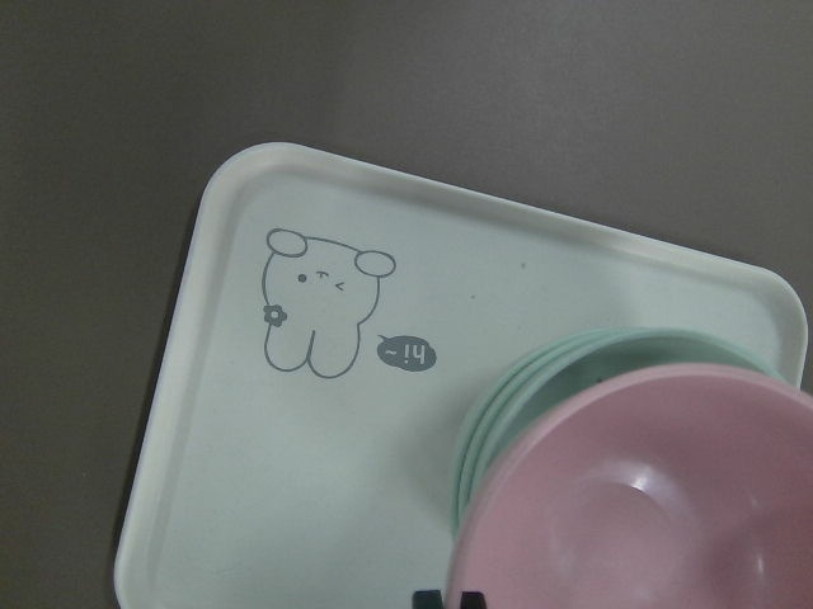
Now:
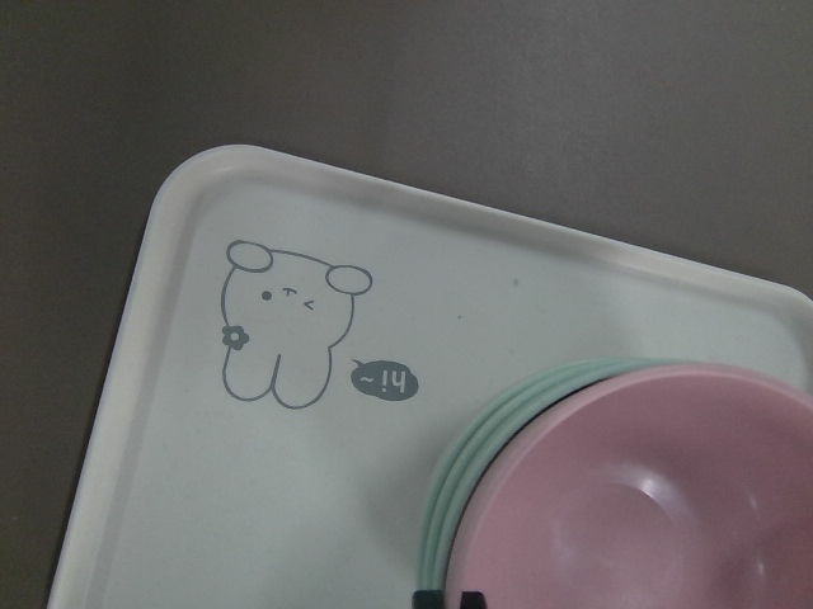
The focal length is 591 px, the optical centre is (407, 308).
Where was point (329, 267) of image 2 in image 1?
[357, 252]
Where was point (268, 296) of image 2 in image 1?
[304, 278]
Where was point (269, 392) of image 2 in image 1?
[306, 364]
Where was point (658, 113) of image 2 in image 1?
[654, 110]
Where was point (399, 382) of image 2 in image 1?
[419, 355]
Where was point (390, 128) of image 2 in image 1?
[411, 125]
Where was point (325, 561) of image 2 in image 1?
[356, 510]
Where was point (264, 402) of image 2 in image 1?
[301, 373]
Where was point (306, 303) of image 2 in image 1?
[337, 285]
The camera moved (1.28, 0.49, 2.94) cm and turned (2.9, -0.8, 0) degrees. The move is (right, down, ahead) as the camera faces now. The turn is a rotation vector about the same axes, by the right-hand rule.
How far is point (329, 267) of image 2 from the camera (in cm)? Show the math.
Same point in image 1: (357, 252)
Lens distortion: small
With the camera's turn undone = (357, 252) rotated by (-2.9, 0.8, 0) degrees = (365, 282)
Shift in x = 365 - 329 = 36 px
Pixels from centre = 365 - 407 = -42 px
Depth = (focal length * move right - pixels from centre * move ahead) / shift = (591 * 1.28 - (-42) * 2.94) / 36 = (756.48 - (-123.48)) / 36 = 879.96 / 36 = 24.4 cm
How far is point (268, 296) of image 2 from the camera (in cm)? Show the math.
Same point in image 1: (304, 278)
Lens distortion: small
With the camera's turn undone = (304, 278) rotated by (-2.9, 0.8, 0) degrees = (313, 308)
Shift in x = 313 - 268 = 45 px
Pixels from centre = 313 - 407 = -94 px
Depth = (focal length * move right - pixels from centre * move ahead) / shift = (591 * 1.28 - (-94) * 2.94) / 45 = (756.48 - (-276.36)) / 45 = 1032.84 / 45 = 23.0 cm
